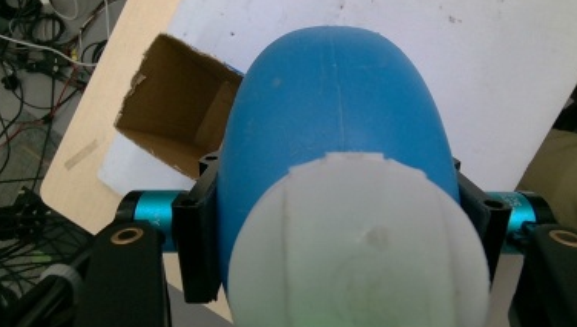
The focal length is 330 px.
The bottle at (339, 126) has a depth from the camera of 3.0 in.
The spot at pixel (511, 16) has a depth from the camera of 15.5 in.
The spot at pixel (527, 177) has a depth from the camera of 19.9 in.
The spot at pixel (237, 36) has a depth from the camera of 17.9 in.
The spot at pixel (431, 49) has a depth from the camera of 16.1 in.
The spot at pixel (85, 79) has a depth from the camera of 49.2 in.
